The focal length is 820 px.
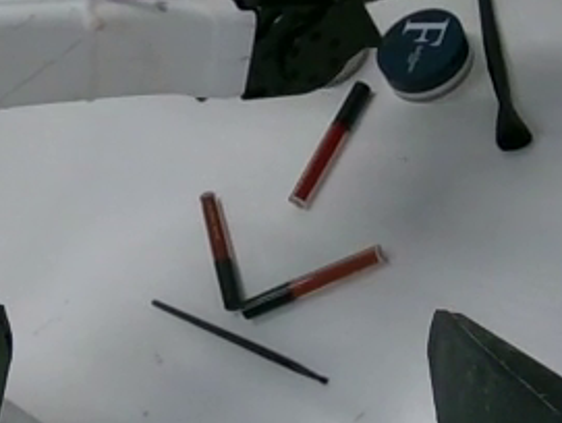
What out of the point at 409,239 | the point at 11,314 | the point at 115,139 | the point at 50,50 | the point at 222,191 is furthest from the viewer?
the point at 115,139

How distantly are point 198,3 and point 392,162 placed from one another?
0.683 ft

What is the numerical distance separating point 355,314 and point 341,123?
14.9 cm

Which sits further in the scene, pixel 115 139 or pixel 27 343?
pixel 115 139

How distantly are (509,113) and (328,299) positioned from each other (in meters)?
0.166

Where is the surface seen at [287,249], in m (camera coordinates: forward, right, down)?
(0.570, 0.004, 0.027)

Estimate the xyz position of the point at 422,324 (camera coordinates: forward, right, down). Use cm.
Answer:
(49.4, 8.5, 6.8)

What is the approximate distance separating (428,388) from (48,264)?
1.173 feet

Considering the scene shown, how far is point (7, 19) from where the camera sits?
36.3 centimetres

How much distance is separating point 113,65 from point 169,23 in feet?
0.112

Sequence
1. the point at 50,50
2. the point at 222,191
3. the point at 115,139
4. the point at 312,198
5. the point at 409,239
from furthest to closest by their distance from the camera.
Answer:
the point at 115,139 → the point at 222,191 → the point at 312,198 → the point at 409,239 → the point at 50,50

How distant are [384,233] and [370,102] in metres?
0.112

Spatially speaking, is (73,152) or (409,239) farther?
(73,152)

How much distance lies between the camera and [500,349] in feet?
0.398

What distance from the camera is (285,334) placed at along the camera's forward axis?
0.537 m

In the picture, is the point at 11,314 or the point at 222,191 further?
the point at 11,314

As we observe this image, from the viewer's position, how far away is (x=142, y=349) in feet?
1.935

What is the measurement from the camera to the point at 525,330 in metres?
0.462

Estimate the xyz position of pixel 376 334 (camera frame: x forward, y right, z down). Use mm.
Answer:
(505, 59, 76)

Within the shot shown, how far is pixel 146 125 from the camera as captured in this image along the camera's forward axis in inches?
28.02

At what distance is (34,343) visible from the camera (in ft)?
2.121

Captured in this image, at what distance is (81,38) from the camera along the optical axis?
38.3 centimetres

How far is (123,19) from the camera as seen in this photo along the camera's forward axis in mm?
388
